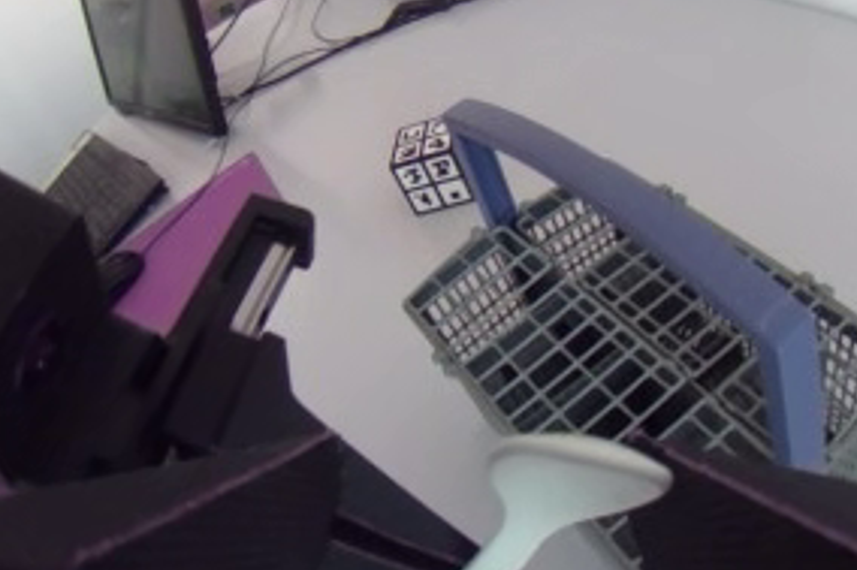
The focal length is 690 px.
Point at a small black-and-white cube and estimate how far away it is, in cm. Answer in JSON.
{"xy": [430, 173], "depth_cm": 59.9}
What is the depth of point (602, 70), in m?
0.702
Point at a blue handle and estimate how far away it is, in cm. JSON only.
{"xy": [496, 131], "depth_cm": 28.4}
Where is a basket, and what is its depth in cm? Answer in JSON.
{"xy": [617, 324], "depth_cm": 31.3}
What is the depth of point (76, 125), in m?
2.286
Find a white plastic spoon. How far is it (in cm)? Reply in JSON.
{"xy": [611, 487], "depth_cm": 10.5}
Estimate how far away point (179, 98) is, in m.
0.950
